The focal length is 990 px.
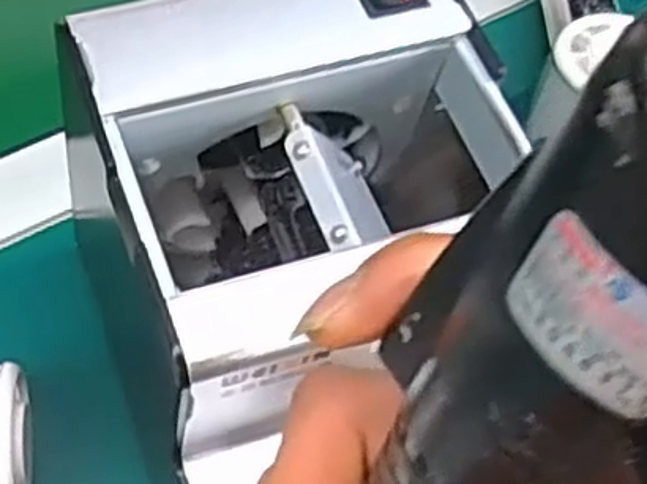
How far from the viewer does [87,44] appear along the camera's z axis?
28.4 cm

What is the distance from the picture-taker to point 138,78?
0.930ft

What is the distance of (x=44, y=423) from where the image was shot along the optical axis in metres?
0.382

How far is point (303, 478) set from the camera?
0.180 metres

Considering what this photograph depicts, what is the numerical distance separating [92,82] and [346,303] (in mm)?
152

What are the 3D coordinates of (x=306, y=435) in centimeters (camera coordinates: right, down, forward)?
(-0.3, 3.5, 18.3)

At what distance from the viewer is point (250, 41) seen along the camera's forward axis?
0.977ft

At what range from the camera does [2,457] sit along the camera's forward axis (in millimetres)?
320

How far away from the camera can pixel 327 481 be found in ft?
0.587

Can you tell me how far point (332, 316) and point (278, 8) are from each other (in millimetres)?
171

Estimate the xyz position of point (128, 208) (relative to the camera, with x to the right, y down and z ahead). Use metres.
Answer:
(-0.054, -0.009, 0.270)

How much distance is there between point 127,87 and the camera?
281mm

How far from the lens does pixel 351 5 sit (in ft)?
1.023

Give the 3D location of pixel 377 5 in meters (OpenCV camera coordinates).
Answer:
(0.016, -0.074, 0.313)
